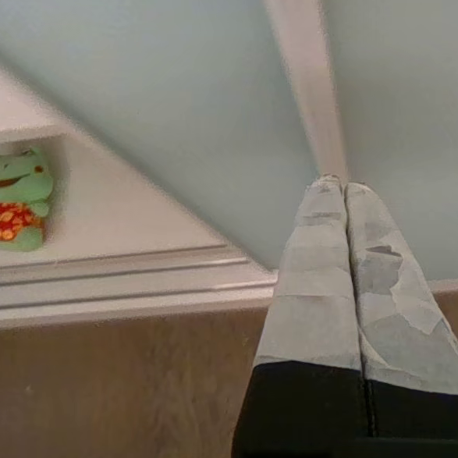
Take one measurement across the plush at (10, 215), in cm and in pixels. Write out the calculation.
Real span ~ 17.3 cm
Opposite edges: (6, 250), (19, 153)
Apparent span = sqrt((19 - 6)**2 + (250 - 153)**2) = 98 px
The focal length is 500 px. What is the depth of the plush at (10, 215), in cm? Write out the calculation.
Depth = focal length * real span / apparent span = 500 * 17.3 / 98 = 88.3 cm
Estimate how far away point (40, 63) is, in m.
0.241
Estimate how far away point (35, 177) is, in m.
0.878
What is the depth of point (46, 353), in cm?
95.4
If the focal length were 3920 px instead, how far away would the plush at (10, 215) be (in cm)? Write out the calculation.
Depth = focal length * real span / apparent span = 3920 * 17.3 / 98 = 692.0 cm
